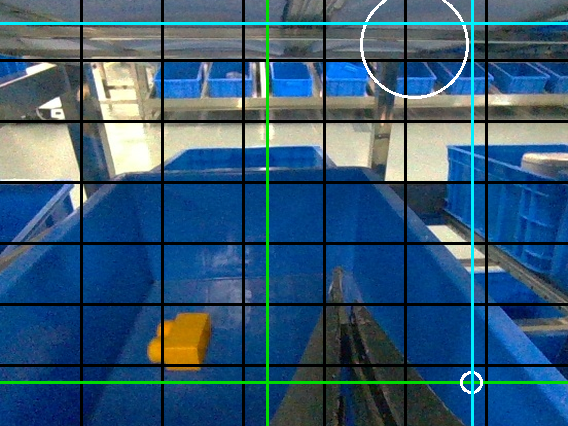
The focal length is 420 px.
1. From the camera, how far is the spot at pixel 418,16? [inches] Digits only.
14.3
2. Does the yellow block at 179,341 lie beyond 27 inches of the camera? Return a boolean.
False
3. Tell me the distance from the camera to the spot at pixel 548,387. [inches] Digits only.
7.8
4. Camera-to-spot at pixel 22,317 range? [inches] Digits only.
12.4
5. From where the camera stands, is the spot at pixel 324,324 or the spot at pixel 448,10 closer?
spot at pixel 324,324
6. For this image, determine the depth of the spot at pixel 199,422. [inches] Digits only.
15.6
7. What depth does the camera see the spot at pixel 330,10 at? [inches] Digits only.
13.0
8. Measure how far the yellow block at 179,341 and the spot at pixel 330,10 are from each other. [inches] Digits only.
14.3
